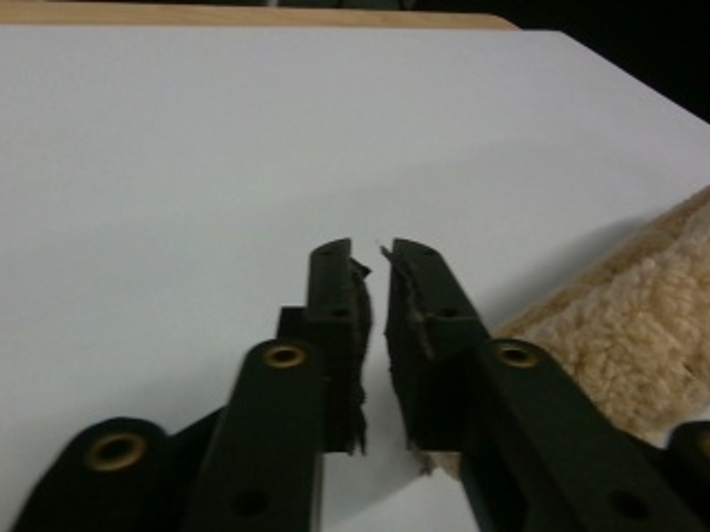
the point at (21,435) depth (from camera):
14.5 cm
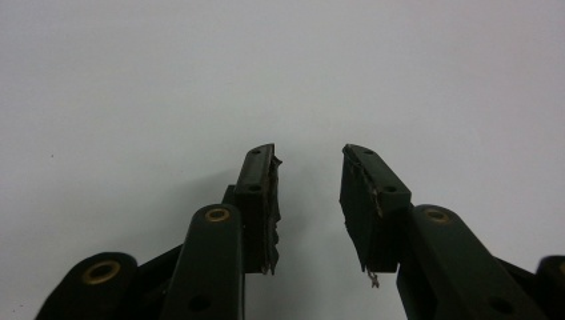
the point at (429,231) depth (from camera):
6.7 cm
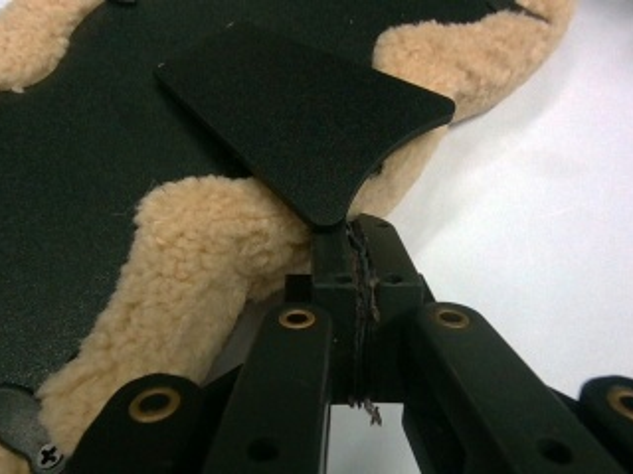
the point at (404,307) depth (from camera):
7.5 cm
